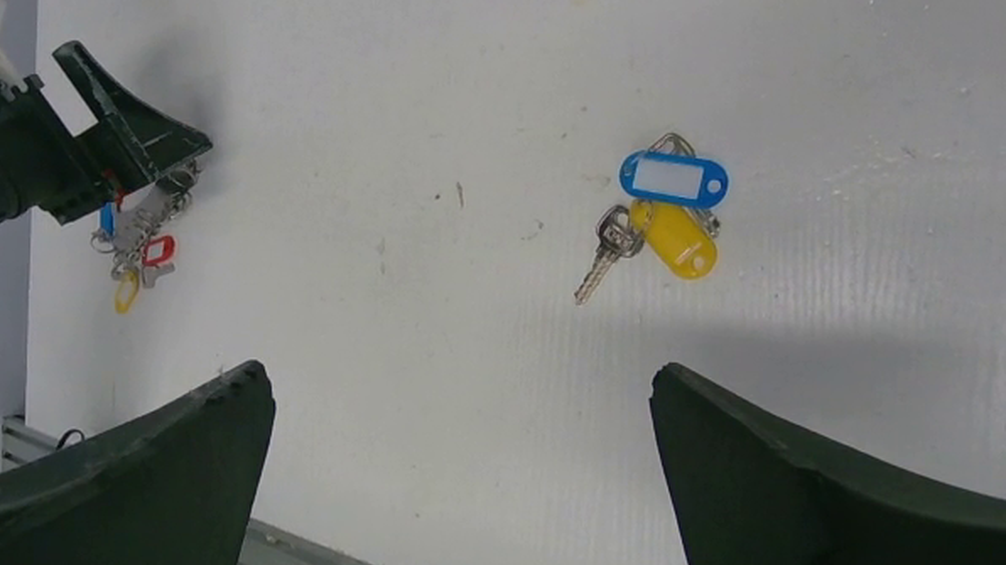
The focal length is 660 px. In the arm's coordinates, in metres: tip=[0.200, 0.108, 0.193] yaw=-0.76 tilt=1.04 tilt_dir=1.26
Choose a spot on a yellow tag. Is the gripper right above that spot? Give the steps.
Yellow tag: pixel (670, 243)
Spot straight below the gripper: (702, 336)
Offset right in the image ≈ -0.014 m
Offset up in the image ≈ 0.042 m
Image right, in the arm's axes = (cos(yaw), sin(yaw)) = (cos(-0.76), sin(-0.76)) = (0.725, -0.689)
Image up, in the arm's axes = (-sin(yaw), cos(yaw)) = (0.689, 0.725)
Move = offset right × image right + offset up × image up = -0.014 × (0.725, -0.689) + 0.042 × (0.689, 0.725) = (0.019, 0.040) m
Goal = tip + move = (0.200, 0.108) + (0.019, 0.040) = (0.219, 0.148) m
Distance to move = √(0.019² + 0.040²) = 0.044 m
Lined up (within 0.02 m)? 0.044 ≥ 0.02, so no
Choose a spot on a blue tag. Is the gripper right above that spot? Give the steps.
Blue tag: pixel (674, 177)
Spot straight below the gripper: (702, 336)
Offset right in the image ≈ -0.012 m
Offset up in the image ≈ 0.072 m
Image right, in the arm's axes = (cos(yaw), sin(yaw)) = (cos(-0.76), sin(-0.76)) = (0.725, -0.689)
Image up, in the arm's axes = (-sin(yaw), cos(yaw)) = (0.689, 0.725)
Move = offset right × image right + offset up × image up = -0.012 × (0.725, -0.689) + 0.072 × (0.689, 0.725) = (0.041, 0.060) m
Goal = tip + move = (0.200, 0.108) + (0.041, 0.060) = (0.241, 0.168) m
Distance to move = √(0.041² + 0.060²) = 0.073 m
Lined up (within 0.02 m)? 0.073 ≥ 0.02, so no
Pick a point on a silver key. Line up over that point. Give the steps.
Silver key: pixel (596, 267)
Spot straight below the gripper: (702, 336)
Offset right in the image ≈ -0.052 m
Offset up in the image ≈ 0.032 m
Image right, in the arm's axes = (cos(yaw), sin(yaw)) = (cos(-0.76), sin(-0.76)) = (0.725, -0.689)
Image up, in the arm's axes = (-sin(yaw), cos(yaw)) = (0.689, 0.725)
Move = offset right × image right + offset up × image up = -0.052 × (0.725, -0.689) + 0.032 × (0.689, 0.725) = (-0.016, 0.059) m
Goal = tip + move = (0.200, 0.108) + (-0.016, 0.059) = (0.184, 0.167) m
Distance to move = √((-0.016)² + 0.059²) = 0.061 m
Lined up before moving (within 0.02 m)? 0.061 ≥ 0.02, so no
